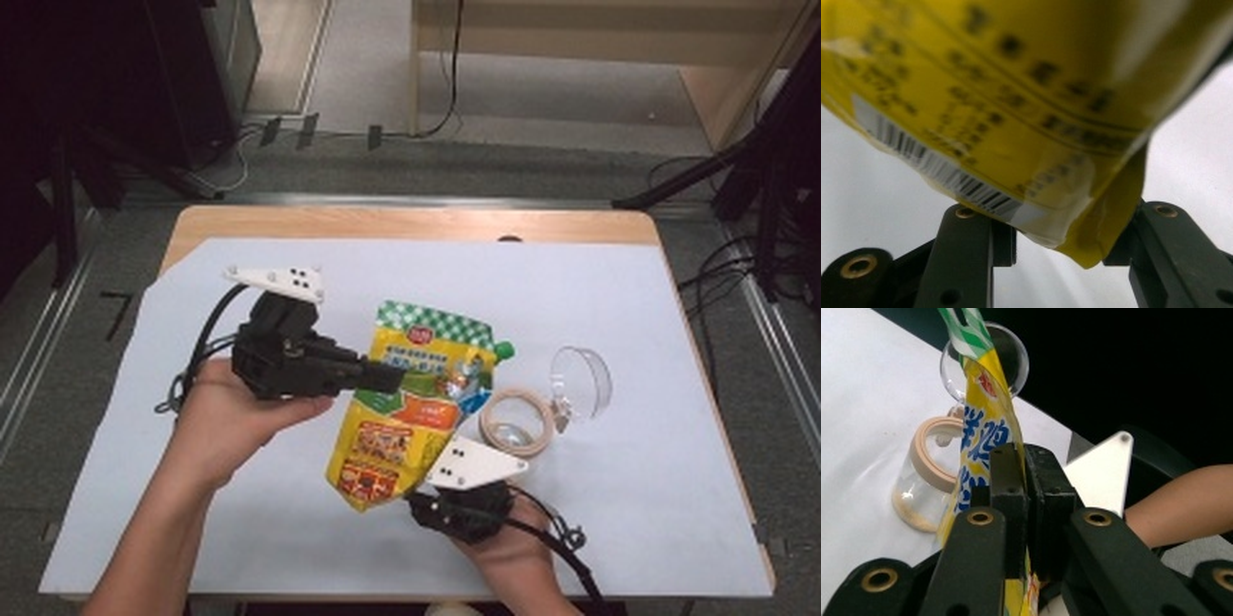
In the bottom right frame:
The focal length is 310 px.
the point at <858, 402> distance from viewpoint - 36.1 cm.
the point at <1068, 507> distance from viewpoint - 8.2 cm.
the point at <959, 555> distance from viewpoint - 6.0 cm.
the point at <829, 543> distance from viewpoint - 25.5 cm.
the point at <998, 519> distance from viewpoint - 7.3 cm.
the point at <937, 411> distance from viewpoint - 42.5 cm.
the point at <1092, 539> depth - 6.8 cm.
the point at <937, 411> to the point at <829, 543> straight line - 22.8 cm.
